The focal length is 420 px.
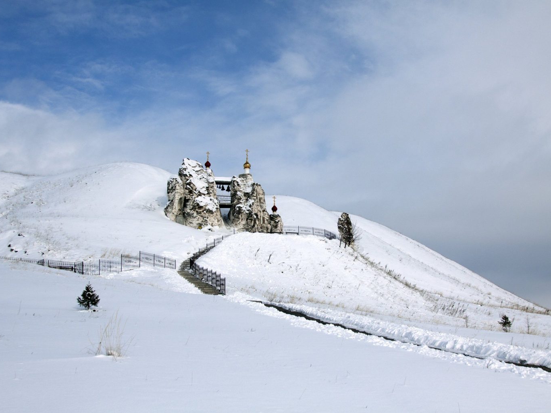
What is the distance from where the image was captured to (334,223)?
67943mm

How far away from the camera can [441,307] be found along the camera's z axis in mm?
32736

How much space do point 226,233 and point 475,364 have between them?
1700 inches

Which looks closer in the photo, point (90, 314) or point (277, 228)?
point (90, 314)

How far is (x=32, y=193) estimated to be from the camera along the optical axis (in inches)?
2679

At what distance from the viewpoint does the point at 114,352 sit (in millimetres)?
7288

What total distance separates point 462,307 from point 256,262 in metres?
17.9

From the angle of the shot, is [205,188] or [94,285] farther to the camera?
[205,188]

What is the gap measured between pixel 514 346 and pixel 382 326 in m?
3.96

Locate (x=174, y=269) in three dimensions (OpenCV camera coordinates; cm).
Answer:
(-843, 528, 3550)

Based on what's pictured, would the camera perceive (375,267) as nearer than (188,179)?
Yes

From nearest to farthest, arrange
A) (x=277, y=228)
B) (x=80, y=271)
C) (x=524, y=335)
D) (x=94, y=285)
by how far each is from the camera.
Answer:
(x=524, y=335) → (x=94, y=285) → (x=80, y=271) → (x=277, y=228)

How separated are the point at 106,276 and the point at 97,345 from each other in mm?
24271

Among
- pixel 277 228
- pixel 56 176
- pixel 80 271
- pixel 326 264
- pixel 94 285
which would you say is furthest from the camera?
pixel 56 176

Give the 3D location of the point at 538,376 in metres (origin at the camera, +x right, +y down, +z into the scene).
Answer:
(5.08, 3.28, 8.01)

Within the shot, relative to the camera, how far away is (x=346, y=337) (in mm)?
12010

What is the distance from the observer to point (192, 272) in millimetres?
34579

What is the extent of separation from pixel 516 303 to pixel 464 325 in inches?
1111

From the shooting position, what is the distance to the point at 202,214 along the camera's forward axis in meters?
52.1

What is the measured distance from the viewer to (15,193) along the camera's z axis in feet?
235

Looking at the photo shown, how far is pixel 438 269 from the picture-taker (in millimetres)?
58531

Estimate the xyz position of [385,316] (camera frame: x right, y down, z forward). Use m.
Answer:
(5.40, 5.42, 20.57)

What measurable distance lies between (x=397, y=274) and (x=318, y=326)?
1298 inches
